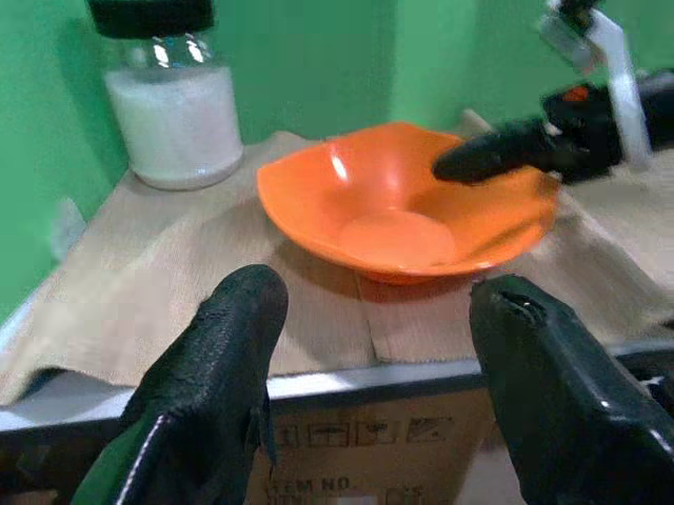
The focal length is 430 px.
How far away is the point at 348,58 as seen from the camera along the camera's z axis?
0.450 metres

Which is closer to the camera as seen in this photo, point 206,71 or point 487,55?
point 206,71

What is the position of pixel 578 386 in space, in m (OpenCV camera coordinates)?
(0.034, 0.019, 0.061)

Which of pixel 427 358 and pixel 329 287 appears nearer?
pixel 427 358

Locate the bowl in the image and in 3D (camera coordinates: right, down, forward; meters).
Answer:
(399, 200), at (0.050, -0.044, 0.363)

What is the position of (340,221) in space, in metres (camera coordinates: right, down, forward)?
(0.000, -0.025, 0.346)

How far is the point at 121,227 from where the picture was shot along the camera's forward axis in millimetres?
352

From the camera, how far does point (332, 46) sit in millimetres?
441

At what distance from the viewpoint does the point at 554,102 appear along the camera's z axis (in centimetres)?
25.1

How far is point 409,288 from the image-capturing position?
291 millimetres

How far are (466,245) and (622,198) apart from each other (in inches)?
7.30

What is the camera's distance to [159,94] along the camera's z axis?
352 millimetres

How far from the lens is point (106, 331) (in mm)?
262

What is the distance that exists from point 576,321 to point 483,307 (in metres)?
0.021

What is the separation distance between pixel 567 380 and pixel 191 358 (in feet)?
0.184

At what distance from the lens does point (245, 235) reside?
1.126ft

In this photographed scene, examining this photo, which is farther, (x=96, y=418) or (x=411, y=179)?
(x=411, y=179)

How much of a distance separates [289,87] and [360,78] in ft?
0.257
